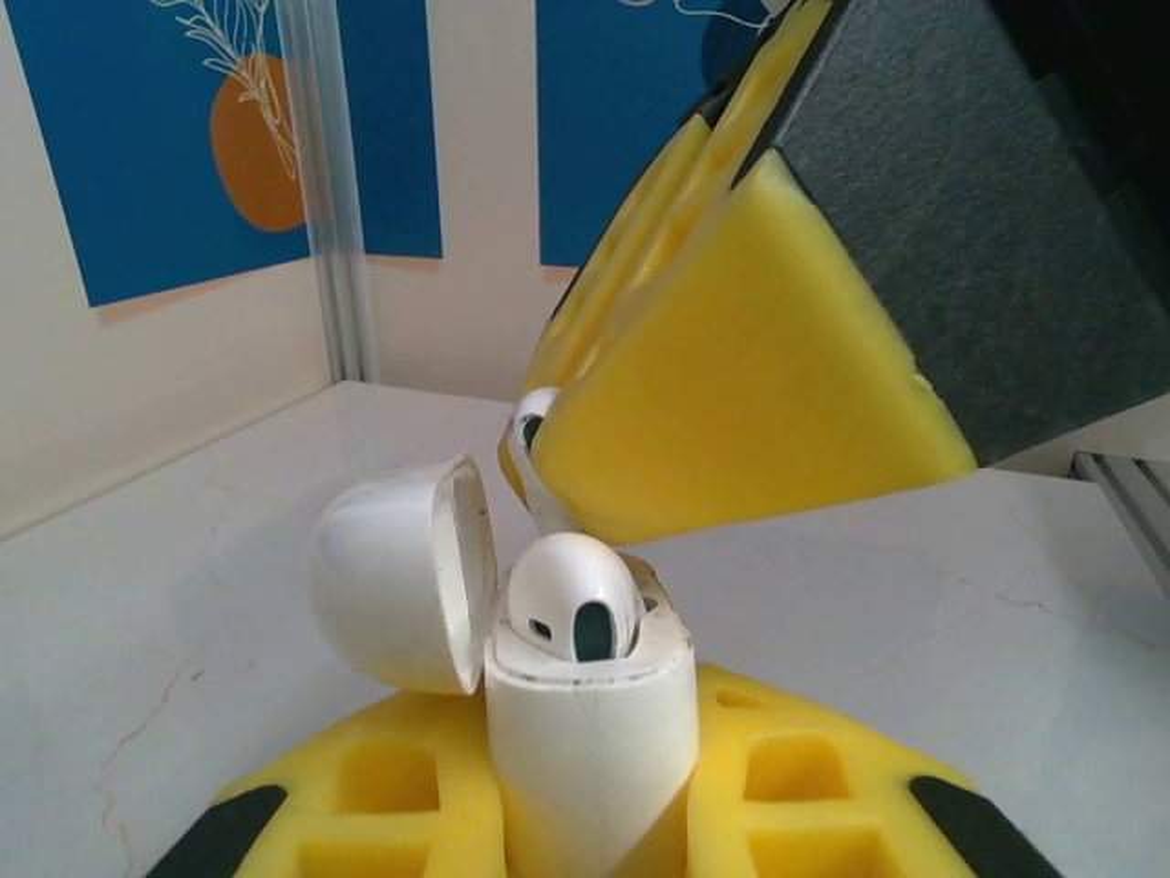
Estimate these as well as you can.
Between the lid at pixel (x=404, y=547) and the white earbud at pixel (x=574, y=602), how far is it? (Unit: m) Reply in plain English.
distance from the white earbud at pixel (x=574, y=602) to the lid at pixel (x=404, y=547) is roughly 0.016 m
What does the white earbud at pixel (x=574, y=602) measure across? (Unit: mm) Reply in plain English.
To fit around the white earbud at pixel (x=574, y=602), the fingers should spread 13 mm.
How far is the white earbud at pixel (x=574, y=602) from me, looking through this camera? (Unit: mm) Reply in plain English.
From where the picture was taken, the white earbud at pixel (x=574, y=602) is about 64 mm away.
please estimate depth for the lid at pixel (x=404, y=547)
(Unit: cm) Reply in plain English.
The range from the camera to the lid at pixel (x=404, y=547) is 6.2 cm.
